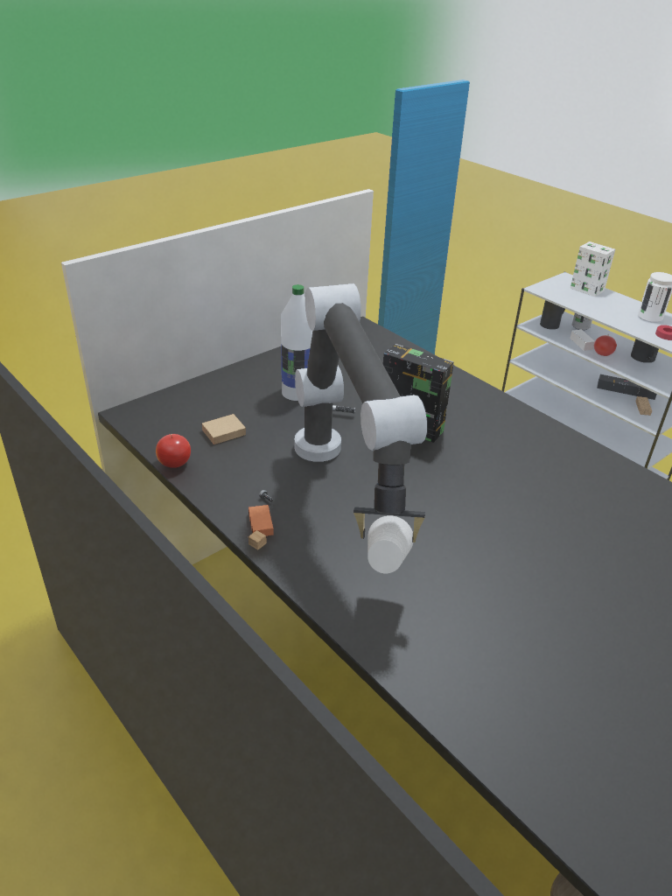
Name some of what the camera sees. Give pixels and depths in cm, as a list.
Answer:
- bottle (294,341): 187.5 cm
- box (422,382): 177.0 cm

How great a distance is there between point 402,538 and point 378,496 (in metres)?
0.090

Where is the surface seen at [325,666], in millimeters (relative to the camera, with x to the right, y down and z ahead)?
(-29, 637, 2127)

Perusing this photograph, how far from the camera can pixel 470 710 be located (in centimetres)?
122.9

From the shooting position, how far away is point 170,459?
1685 mm

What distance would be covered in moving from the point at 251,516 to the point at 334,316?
465mm

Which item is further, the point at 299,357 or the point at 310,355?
the point at 299,357

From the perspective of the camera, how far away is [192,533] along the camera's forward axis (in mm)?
2362

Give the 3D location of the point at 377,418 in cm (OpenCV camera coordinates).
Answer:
(7.1, -5.0, 125.5)

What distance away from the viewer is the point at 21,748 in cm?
189.0

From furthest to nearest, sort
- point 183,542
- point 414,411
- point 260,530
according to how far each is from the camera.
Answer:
1. point 183,542
2. point 260,530
3. point 414,411

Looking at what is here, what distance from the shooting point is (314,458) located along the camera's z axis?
175.4 centimetres

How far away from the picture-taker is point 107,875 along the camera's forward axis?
1.651m

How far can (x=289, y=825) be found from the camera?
1.158 m

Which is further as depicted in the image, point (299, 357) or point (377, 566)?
point (299, 357)

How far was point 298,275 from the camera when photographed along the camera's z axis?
2.137 m

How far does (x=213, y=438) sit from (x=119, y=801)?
918 mm

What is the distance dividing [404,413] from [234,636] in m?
0.482
